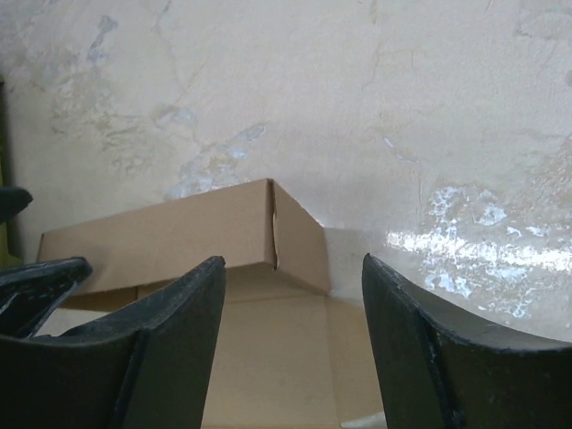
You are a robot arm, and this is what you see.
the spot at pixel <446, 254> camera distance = 0.240 meters
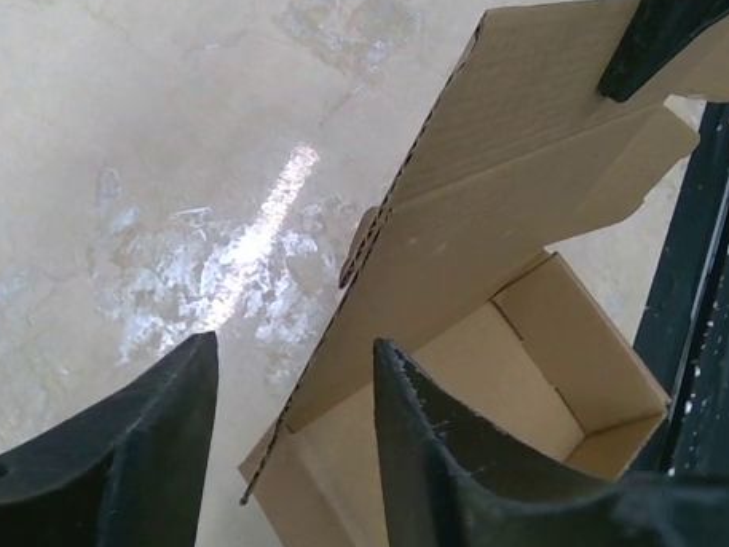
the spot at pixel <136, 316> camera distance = 0.341 meters
